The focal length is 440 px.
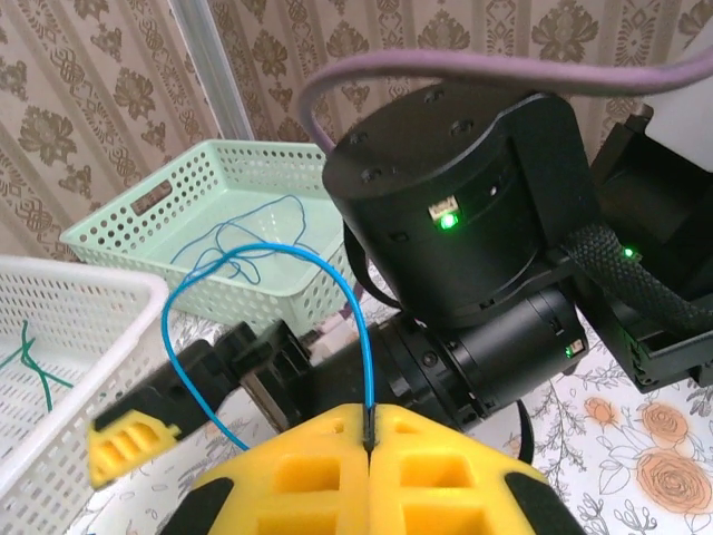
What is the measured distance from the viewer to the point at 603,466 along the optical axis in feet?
0.91

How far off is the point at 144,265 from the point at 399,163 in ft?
1.25

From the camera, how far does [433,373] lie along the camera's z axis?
0.508 feet

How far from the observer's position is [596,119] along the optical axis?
0.52m

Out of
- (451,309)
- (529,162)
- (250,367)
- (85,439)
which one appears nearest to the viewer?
(529,162)

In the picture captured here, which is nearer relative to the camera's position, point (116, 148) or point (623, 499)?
point (623, 499)

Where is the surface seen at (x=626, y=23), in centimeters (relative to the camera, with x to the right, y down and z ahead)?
(27.8, -25.5, 44.8)

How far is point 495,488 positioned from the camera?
0.06 m

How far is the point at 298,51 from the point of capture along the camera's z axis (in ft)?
2.13

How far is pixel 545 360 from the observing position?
0.15m

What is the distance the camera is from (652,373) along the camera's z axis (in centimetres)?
13.6

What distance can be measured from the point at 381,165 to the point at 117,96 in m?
0.64

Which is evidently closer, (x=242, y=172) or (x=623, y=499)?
(x=623, y=499)

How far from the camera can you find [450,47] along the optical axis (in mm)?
544

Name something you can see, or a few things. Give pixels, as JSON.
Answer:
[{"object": "bright blue cable", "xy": [362, 336]}]

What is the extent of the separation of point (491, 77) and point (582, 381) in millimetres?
292

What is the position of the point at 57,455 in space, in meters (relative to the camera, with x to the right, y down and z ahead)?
(-0.193, 0.119, 0.273)

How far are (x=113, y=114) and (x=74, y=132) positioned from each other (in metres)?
0.06
